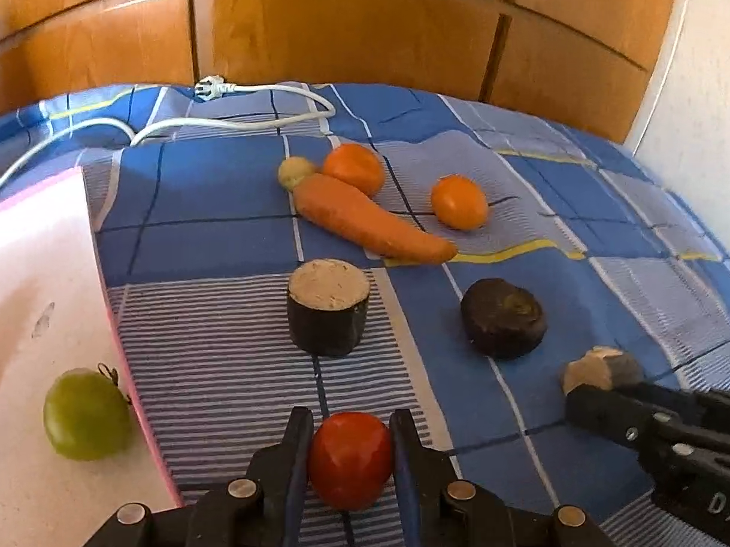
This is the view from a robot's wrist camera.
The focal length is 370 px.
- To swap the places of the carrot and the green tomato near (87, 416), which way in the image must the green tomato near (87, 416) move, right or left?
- right
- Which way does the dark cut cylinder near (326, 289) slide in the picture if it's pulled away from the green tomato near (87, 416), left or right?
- right
